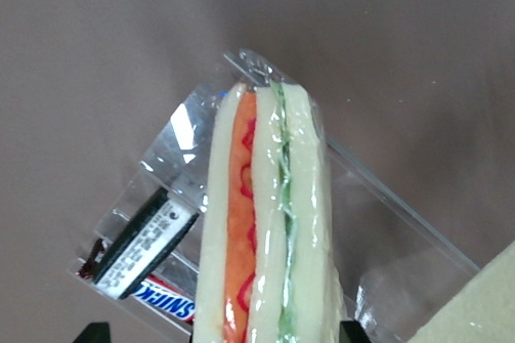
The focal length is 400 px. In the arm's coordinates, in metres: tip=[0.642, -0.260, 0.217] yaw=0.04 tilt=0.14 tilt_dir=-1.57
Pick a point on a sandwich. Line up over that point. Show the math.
Sandwich: at (270, 302)
Where the gripper would land: (228, 325)
Gap right in the picture ≈ 0.016 m
Gap up in the picture ≈ 0.010 m
Picture right, in the arm's axes = (cos(yaw), sin(yaw)) = (cos(0.04), sin(0.04)) = (0.999, 0.040)
Picture up, in the arm's axes = (-sin(yaw), cos(yaw)) = (-0.040, 0.999)
Move = gap right · picture right + gap up · picture up = 0.016 · (0.999, 0.040) + 0.010 · (-0.040, 0.999) = (0.016, 0.011) m
Target = tip + move = (0.642, -0.260) + (0.016, 0.011) = (0.658, -0.249) m
Distance to move = √(0.016² + 0.011²) = 0.019 m
Lined up to begin with (within 0.02 m)? 0.019 < 0.02, so yes
